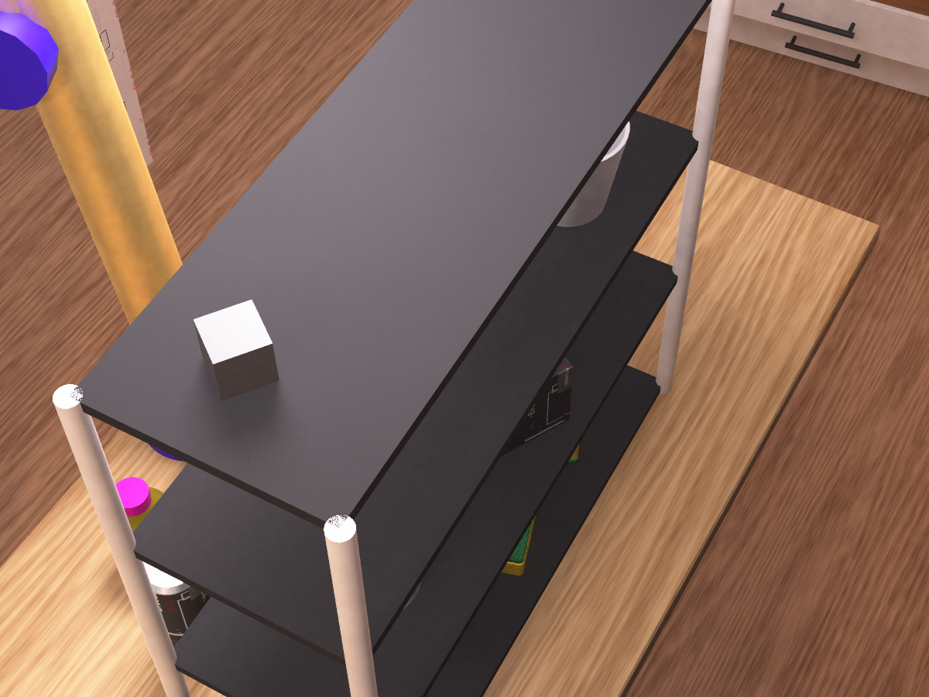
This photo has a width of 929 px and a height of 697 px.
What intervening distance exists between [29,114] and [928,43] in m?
1.722

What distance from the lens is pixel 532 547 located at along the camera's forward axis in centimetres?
133.0

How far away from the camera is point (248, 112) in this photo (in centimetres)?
301.9

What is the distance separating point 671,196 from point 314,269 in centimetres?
77.8

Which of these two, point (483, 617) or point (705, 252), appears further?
point (705, 252)

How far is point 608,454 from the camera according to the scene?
1388 mm

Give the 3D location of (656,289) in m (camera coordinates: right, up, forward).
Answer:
(0.164, 0.051, 1.298)

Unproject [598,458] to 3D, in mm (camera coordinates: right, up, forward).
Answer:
(123, -100, 1386)

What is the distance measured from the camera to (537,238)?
2.965 feet

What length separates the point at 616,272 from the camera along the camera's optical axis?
1105 mm

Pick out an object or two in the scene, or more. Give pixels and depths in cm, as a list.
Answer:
- cube (237,349): 81.3 cm

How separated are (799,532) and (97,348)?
1.236 metres

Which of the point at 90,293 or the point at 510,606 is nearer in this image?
the point at 510,606

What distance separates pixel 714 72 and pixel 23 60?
49.1 cm

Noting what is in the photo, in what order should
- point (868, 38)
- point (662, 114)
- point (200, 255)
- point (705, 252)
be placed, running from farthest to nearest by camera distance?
point (662, 114)
point (868, 38)
point (705, 252)
point (200, 255)

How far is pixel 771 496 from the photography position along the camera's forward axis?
96.80 inches

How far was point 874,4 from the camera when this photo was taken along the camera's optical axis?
2678mm

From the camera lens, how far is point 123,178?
1147 millimetres
